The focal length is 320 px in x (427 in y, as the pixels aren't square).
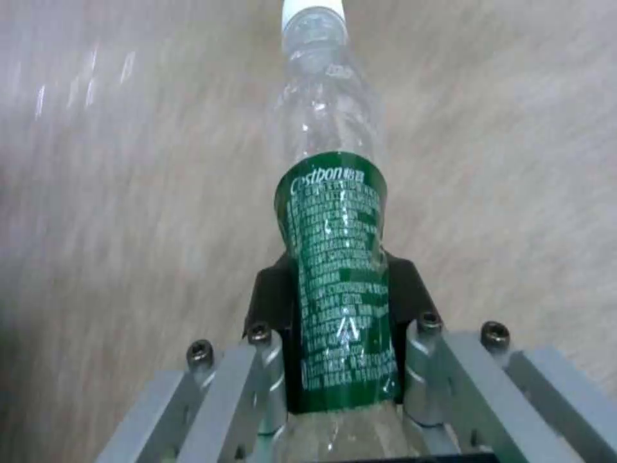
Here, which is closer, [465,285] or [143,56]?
[465,285]

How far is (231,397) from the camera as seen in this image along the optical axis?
0.231 feet

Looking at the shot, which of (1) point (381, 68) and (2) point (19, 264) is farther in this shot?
(1) point (381, 68)

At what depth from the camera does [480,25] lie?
0.828 ft

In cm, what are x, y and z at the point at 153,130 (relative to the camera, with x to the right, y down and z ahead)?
(-10.2, -4.8, 20.7)

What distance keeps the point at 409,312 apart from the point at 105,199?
18.1 cm

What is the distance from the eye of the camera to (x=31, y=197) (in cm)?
18.8

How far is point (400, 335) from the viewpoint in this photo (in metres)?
0.096

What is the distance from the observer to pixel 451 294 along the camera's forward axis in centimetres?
17.5

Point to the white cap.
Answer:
(312,2)

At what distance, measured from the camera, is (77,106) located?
21.2 centimetres

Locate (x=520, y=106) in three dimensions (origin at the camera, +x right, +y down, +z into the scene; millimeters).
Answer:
(152, -65, 224)

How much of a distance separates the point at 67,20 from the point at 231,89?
0.140 meters

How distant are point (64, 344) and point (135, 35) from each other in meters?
0.172

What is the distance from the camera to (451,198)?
0.197 metres

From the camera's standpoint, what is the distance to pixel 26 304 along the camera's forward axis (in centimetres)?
16.6

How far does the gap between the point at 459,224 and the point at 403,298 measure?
0.353 ft

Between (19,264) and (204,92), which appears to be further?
(204,92)
